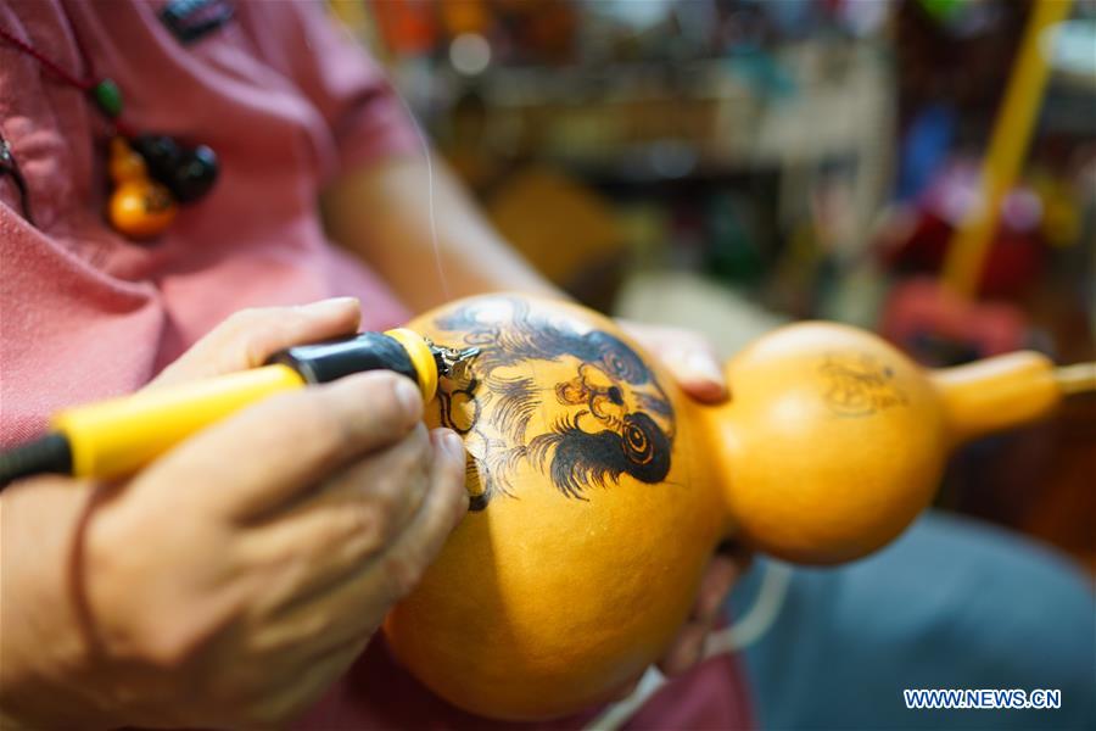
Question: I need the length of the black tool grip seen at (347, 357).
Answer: 4.6 cm

